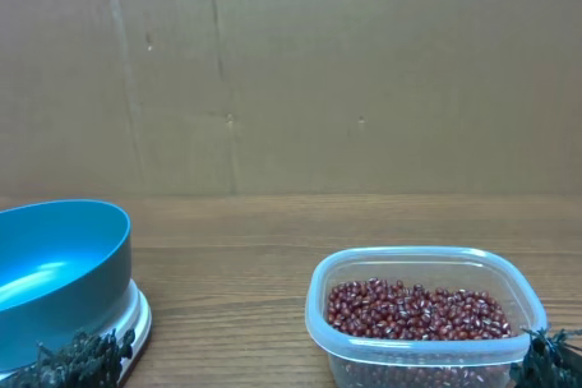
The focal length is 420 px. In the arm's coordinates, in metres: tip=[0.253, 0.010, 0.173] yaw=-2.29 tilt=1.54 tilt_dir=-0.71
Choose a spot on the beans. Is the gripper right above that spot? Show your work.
Beans: at (416, 310)
Spot straight below the gripper: below the image
Error right in the image ≈ 0.065 m
Error up in the image ≈ 0.176 m
Image right, in the arm's axes = (cos(yaw), sin(yaw)) = (cos(-2.29), sin(-2.29)) = (-0.659, -0.752)
Image up, in the arm's axes = (-sin(yaw), cos(yaw)) = (0.752, -0.659)
Move = error right × image right + error up × image up = 0.065 × (-0.659, -0.752) + 0.176 × (0.752, -0.659) = (0.090, -0.165) m
New position = tip + move = (0.253, 0.010) + (0.090, -0.165) = (0.343, -0.155) m
Length of the move = √(0.090² + (-0.165)²) = 0.188 m
Lined up (within 0.02 m)? 0.188 ≥ 0.02, so no
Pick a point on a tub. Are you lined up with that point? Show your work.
Tub: at (429, 368)
Spot straight below the gripper: below the image
Error right in the image ≈ 0.061 m
Error up in the image ≈ 0.117 m
Image right, in the arm's axes = (cos(yaw), sin(yaw)) = (cos(-2.29), sin(-2.29)) = (-0.659, -0.752)
Image up, in the arm's axes = (-sin(yaw), cos(yaw)) = (0.752, -0.659)
Move = error right × image right + error up × image up = 0.061 × (-0.659, -0.752) + 0.117 × (0.752, -0.659) = (0.048, -0.123) m
New position = tip + move = (0.253, 0.010) + (0.048, -0.123) = (0.301, -0.113) m
Length of the move = √(0.048² + (-0.123)²) = 0.132 m
Lined up (within 0.02 m)? 0.132 ≥ 0.02, so no
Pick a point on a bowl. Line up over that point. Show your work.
Bowl: at (22, 286)
Spot straight below the gripper: below the image
Error right in the image ≈ -0.274 m
Error up in the image ≈ 0.224 m
Image right, in the arm's axes = (cos(yaw), sin(yaw)) = (cos(-2.29), sin(-2.29)) = (-0.659, -0.752)
Image up, in the arm's axes = (-sin(yaw), cos(yaw)) = (0.752, -0.659)
Move = error right × image right + error up × image up = -0.274 × (-0.659, -0.752) + 0.224 × (0.752, -0.659) = (0.349, 0.058) m
New position = tip + move = (0.253, 0.010) + (0.349, 0.058) = (0.602, 0.068) m
Length of the move = √(0.349² + 0.058²) = 0.354 m
Already lined up (within 0.02 m)? 0.354 ≥ 0.02, so no
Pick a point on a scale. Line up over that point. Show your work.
Scale: at (137, 327)
Spot straight below the gripper: below the image
Error right in the image ≈ -0.162 m
Error up in the image ≈ 0.194 m
Image right, in the arm's axes = (cos(yaw), sin(yaw)) = (cos(-2.29), sin(-2.29)) = (-0.659, -0.752)
Image up, in the arm's axes = (-sin(yaw), cos(yaw)) = (0.752, -0.659)
Move = error right × image right + error up × image up = -0.162 × (-0.659, -0.752) + 0.194 × (0.752, -0.659) = (0.253, -0.006) m
New position = tip + move = (0.253, 0.010) + (0.253, -0.006) = (0.506, 0.004) m
Length of the move = √(0.253² + (-0.006)²) = 0.253 m
Already lined up (within 0.02 m)? 0.253 ≥ 0.02, so no
